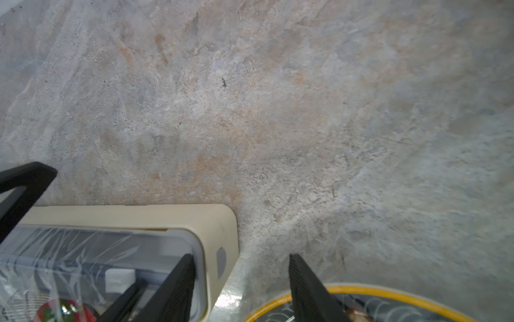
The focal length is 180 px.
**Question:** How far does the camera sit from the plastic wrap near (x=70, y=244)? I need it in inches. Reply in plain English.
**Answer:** Roughly 4.7 in from the viewpoint.

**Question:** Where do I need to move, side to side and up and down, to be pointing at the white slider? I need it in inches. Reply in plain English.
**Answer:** Move the gripper 2.9 in left and 0.6 in down.

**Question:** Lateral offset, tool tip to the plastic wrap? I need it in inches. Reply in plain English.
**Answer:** For the plastic wrap: 4.6 in left.

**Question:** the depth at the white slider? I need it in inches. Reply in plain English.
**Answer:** Roughly 4.1 in.

